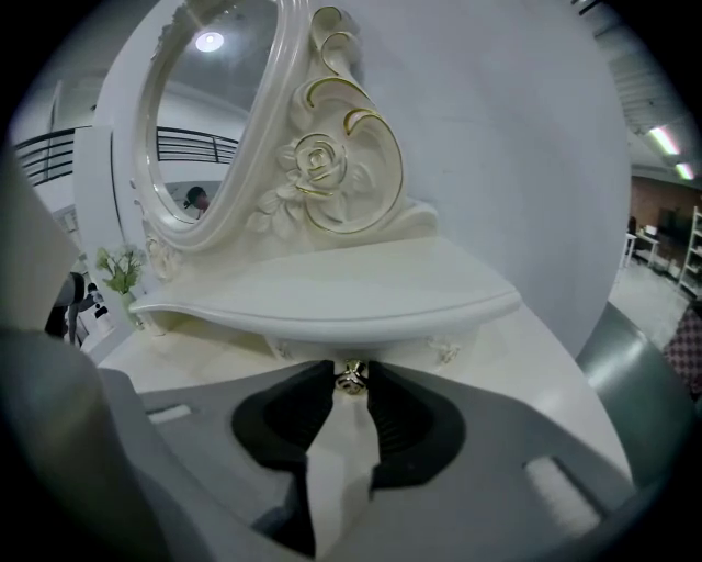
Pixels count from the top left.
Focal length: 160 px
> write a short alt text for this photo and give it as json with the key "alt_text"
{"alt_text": "fisheye view of a gripper at the gold knob of an ornate white vanity with a mirror"}
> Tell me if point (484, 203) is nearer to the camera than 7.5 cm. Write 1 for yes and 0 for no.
0
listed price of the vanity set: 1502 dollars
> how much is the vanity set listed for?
1502 dollars
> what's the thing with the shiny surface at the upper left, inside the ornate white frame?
a mirror
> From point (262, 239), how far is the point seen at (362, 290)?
19.3 cm
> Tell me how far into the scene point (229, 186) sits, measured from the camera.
17.3 cm
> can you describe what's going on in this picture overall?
a wide fisheye view shows a gripper's dark fingers closing around a small gold knob on an ornate white vanity. the vanity has a framed mirror with carved flowers and gold trim, and there's a bright indoor space with shelves and ceiling lights in the background.
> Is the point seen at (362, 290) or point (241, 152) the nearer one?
The point seen at (362, 290)
